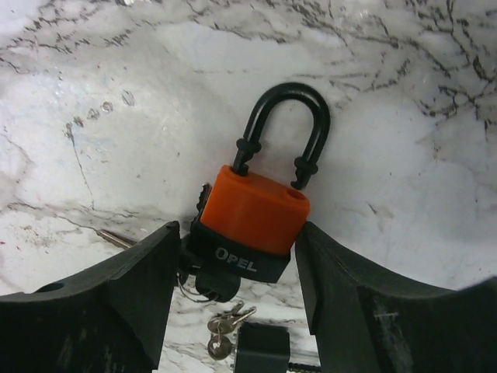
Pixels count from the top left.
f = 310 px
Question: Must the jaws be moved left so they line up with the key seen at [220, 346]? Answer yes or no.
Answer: Yes.

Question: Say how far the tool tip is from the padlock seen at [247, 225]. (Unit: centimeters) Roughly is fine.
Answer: About 2 centimetres from the padlock seen at [247, 225].

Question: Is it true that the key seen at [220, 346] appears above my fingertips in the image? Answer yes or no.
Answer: No.

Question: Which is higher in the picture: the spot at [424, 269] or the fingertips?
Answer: In the picture, the fingertips appear higher than the spot at [424, 269].

